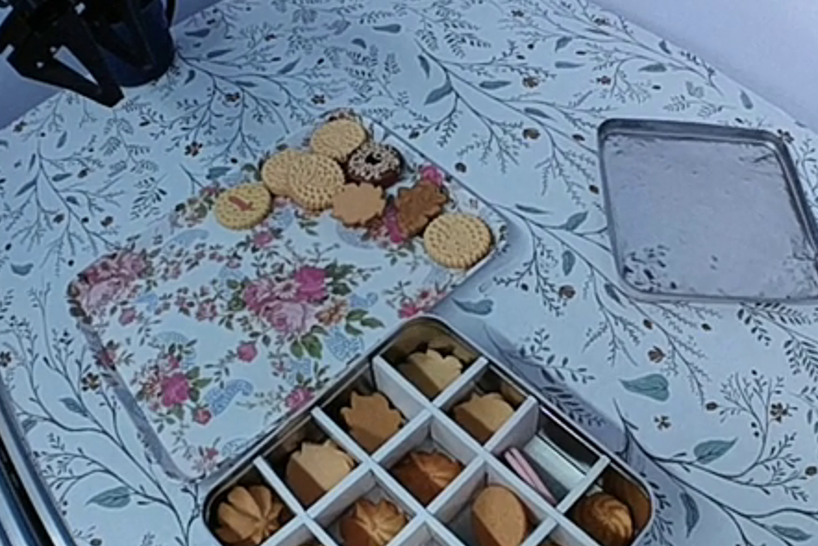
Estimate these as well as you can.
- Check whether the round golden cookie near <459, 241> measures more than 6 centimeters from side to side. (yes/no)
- no
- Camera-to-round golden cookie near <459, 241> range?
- 45.3 centimeters
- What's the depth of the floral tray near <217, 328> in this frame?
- 43.2 centimeters
